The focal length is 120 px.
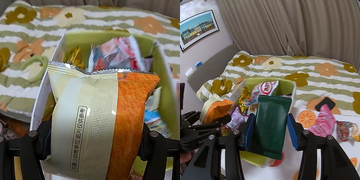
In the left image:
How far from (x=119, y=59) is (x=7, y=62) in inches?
29.04

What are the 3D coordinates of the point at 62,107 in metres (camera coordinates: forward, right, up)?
(0.085, -0.020, -0.013)

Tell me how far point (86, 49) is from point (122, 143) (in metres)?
0.283

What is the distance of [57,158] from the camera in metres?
0.076

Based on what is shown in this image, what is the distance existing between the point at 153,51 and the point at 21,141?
32.9 cm

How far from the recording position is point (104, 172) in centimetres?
6.9

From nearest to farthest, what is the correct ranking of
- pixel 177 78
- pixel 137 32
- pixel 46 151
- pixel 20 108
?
pixel 46 151 → pixel 20 108 → pixel 177 78 → pixel 137 32

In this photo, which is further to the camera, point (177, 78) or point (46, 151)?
point (177, 78)

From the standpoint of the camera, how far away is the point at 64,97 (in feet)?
0.287

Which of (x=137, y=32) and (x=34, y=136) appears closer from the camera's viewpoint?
(x=34, y=136)

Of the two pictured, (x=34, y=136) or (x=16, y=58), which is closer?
(x=34, y=136)

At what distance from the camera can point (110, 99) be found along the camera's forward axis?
80 mm

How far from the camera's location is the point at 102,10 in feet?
2.970

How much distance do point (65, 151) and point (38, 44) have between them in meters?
0.818

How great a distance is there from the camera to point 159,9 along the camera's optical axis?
3.188 ft

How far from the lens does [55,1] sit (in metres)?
1.049

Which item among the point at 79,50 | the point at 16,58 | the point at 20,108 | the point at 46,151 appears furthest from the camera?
the point at 16,58

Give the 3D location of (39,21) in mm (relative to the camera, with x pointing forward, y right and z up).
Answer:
(836, -441, 573)

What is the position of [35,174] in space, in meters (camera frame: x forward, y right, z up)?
(0.046, -0.028, -0.044)

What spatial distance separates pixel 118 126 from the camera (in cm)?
7.4

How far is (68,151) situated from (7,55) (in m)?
0.815

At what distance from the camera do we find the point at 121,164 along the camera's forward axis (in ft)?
0.225

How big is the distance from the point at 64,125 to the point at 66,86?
0.101 ft
